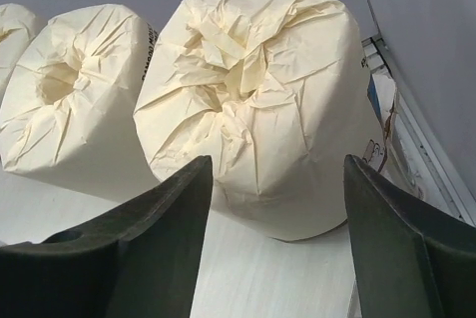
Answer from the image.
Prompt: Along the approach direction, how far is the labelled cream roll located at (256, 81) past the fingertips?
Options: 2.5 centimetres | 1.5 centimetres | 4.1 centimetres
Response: 4.1 centimetres

